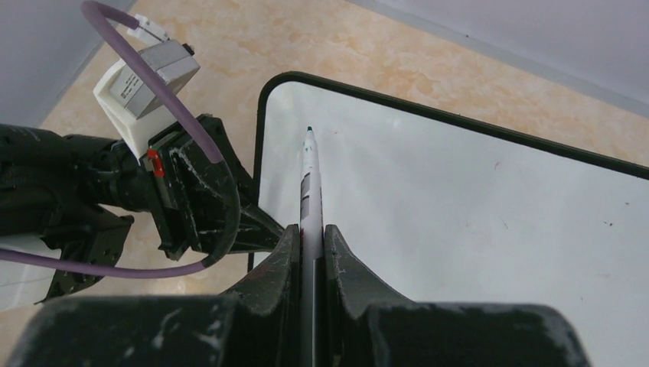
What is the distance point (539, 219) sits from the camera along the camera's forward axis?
0.206 m

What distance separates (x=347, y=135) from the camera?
0.219m

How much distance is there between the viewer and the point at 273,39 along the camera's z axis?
48.6cm

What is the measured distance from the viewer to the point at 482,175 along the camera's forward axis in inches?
8.05

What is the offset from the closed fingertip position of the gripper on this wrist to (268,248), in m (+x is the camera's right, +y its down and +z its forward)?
(-0.043, 0.031, 0.123)

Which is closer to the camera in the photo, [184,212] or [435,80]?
[184,212]

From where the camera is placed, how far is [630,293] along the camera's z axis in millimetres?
209

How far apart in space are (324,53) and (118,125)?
337 millimetres

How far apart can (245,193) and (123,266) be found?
0.849 ft

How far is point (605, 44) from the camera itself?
1.266 feet

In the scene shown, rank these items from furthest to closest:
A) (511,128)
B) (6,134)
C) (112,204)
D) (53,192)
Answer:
(511,128), (112,204), (53,192), (6,134)

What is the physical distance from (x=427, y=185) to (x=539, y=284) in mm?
104

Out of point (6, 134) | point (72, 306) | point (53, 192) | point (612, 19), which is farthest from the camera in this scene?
point (612, 19)

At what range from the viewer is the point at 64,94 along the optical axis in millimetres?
480

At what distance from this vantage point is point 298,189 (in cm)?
25.7

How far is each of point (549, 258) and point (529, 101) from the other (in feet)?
1.017

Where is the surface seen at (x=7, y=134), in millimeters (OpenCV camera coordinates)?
(-199, -32, 205)

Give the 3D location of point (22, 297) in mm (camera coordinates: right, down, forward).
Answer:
(-217, 80, 235)

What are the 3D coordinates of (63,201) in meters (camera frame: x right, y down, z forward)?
(-0.190, 0.011, 0.238)

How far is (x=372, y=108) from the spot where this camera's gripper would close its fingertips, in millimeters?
93

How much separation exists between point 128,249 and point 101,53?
0.306 meters

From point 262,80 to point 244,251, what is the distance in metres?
0.285

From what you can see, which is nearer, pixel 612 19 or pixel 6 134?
pixel 6 134

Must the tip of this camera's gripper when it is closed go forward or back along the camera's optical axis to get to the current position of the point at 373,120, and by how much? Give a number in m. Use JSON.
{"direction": "forward", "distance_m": 0.059}

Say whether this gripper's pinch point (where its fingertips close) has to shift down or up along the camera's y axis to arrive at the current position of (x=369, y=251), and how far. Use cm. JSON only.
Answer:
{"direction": "down", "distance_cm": 3.1}

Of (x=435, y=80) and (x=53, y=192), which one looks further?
(x=435, y=80)

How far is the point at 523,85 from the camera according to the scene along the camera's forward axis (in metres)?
0.451
